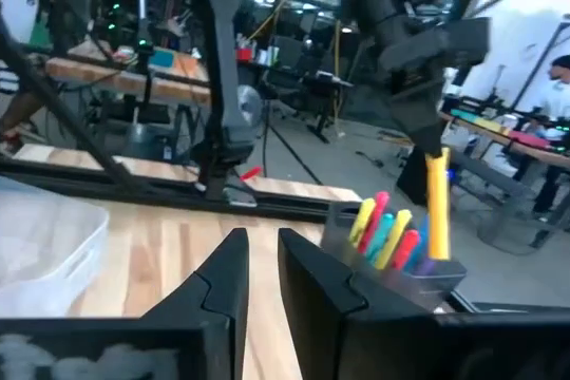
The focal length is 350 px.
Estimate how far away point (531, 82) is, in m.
3.419
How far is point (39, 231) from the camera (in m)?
0.466
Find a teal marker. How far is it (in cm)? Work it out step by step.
Position in the image: (385, 223)
Edge pixels: (368, 261), (390, 214)
Size in the image = sqrt((390 - 368)^2 + (261 - 214)^2) = 52 px
Physical size: about 7.8 cm
Depth = focal length * physical size / size in the image = 350 * 7.8 / 52 = 52.5 cm
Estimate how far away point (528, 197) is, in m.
2.911
